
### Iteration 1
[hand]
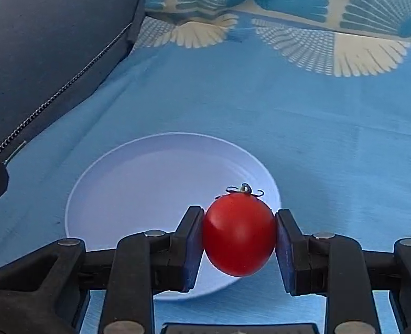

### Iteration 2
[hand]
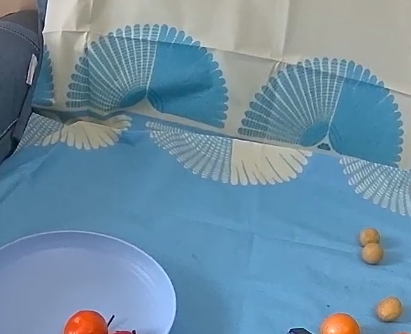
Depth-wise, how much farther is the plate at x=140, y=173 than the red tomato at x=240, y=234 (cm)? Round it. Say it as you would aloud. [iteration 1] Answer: Twenty-eight centimetres.
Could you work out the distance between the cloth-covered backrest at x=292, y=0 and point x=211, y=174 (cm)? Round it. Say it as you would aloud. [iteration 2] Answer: Thirty centimetres.
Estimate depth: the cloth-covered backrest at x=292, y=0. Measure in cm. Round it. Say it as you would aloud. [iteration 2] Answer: Seventy-one centimetres.
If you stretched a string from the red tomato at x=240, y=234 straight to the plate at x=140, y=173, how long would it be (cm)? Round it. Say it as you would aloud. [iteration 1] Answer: Twenty-nine centimetres.
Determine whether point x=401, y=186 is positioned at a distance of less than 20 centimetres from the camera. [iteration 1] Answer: No.
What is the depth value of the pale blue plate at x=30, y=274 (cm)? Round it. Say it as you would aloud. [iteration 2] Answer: Forty-five centimetres.
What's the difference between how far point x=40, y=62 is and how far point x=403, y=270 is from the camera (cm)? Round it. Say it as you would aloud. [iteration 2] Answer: Twenty centimetres.
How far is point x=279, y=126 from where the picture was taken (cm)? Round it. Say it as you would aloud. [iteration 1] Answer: Forty-six centimetres.
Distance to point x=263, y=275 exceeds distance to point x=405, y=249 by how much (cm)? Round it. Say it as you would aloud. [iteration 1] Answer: Twenty-three centimetres.
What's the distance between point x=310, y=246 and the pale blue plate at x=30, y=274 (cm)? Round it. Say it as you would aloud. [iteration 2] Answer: Thirty-three centimetres.
